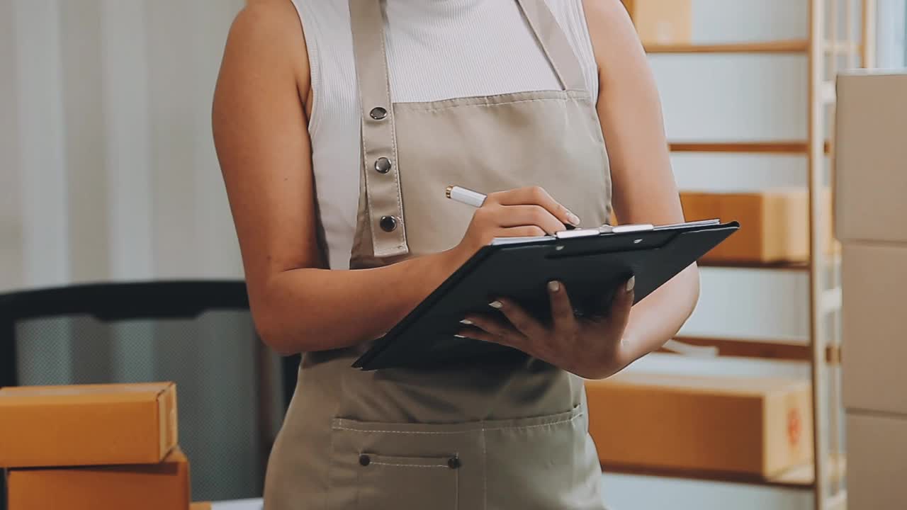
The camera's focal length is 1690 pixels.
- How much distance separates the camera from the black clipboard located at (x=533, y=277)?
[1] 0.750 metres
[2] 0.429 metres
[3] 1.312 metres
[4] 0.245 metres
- [3] 1.312 metres
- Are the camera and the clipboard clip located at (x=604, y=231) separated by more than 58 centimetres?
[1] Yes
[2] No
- [1] Yes
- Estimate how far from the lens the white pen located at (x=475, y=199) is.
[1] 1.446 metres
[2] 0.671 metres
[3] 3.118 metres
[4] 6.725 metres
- [1] 1.446 metres
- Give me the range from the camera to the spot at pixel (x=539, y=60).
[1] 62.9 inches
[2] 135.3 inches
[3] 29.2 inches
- [1] 62.9 inches
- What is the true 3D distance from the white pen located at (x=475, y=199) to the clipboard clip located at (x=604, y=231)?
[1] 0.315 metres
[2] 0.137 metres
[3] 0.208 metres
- [3] 0.208 metres
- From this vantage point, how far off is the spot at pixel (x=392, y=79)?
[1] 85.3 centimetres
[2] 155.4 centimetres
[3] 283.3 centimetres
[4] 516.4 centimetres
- [2] 155.4 centimetres
